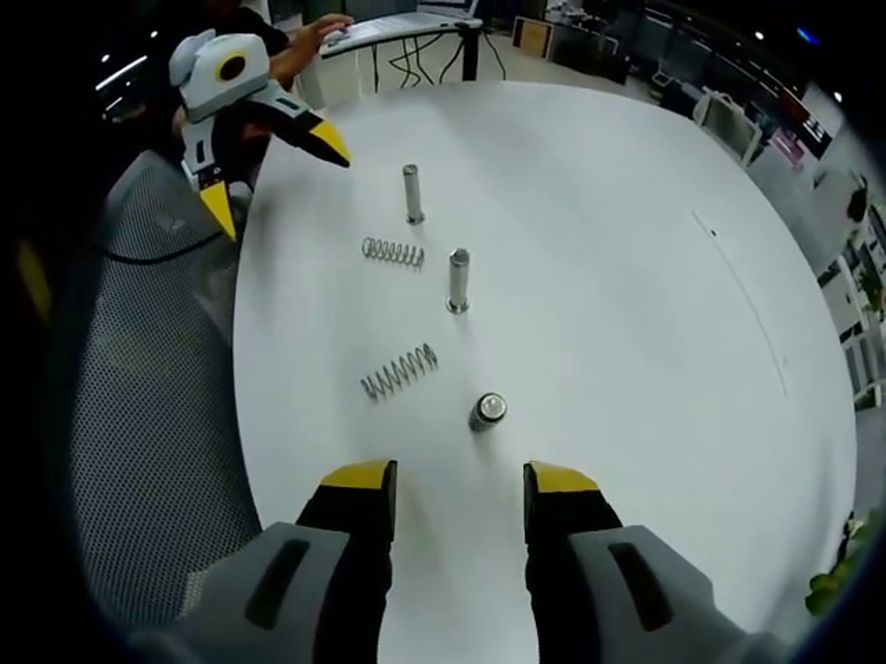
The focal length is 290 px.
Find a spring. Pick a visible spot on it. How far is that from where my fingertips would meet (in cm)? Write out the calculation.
Where the fingertips would meet: pixel (462, 471), depth ≈ 12.5 cm
Spring: pixel (404, 370), depth ≈ 19.8 cm
Ahead = object depth - fingertip depth = 19.8 - 12.5 = 7.3 cm
Right of the fingertips ≈ -3.7 cm
Down from the fingertips ≈ -3.9 cm
Straight-line distance = √(ahead² + right² + down²) = √(7.3² + (-3.7)² + (-3.9)²) = 9.1 cm
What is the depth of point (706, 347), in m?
0.207
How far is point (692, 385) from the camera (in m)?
0.193
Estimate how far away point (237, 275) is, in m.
0.235
